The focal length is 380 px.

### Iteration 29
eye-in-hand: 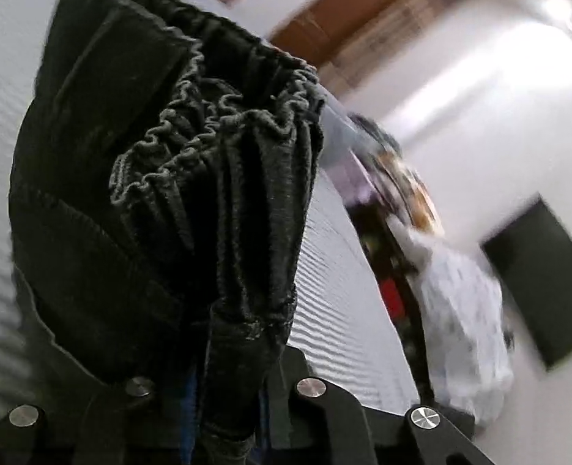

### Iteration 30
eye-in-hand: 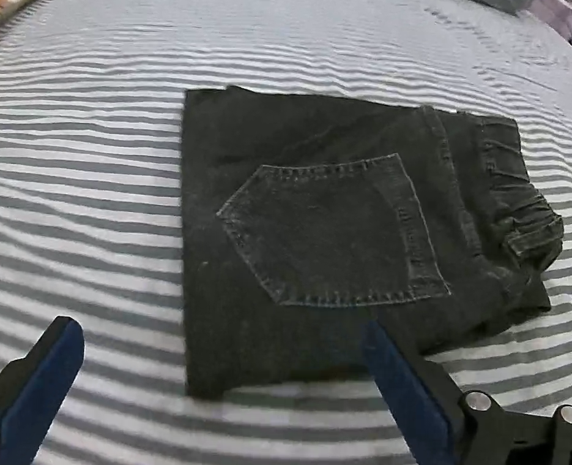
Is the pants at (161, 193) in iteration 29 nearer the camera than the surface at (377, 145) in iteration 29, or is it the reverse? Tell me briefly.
The pants at (161, 193) in iteration 29, it seems.
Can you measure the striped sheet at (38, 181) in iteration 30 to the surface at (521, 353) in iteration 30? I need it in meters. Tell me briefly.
Somewhere around 0.40 m.
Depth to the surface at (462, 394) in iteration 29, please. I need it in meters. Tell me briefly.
Somewhere near 1.56 m.
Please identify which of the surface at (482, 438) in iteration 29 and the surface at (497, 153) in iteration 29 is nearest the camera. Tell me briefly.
The surface at (482, 438) in iteration 29 is the nearer one.
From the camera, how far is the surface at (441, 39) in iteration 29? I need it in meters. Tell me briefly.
Roughly 3.29 m from the viewpoint.
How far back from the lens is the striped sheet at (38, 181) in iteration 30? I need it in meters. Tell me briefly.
That's 0.26 m.
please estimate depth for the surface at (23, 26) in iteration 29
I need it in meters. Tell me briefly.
0.39 m from the camera.
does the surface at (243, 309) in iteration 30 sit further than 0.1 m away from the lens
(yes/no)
yes
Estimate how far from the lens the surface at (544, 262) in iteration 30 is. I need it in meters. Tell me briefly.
Around 0.24 m.
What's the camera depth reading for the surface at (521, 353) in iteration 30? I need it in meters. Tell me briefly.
That's 0.22 m.
